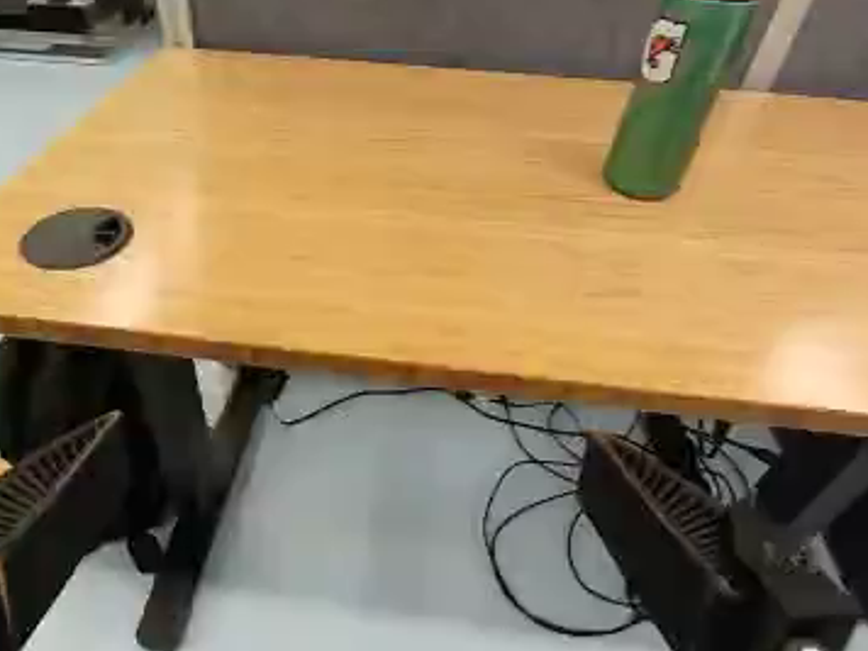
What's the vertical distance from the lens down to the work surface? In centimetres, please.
roughly 29.9 cm
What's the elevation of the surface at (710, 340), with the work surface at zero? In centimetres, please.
roughly 0.0 cm
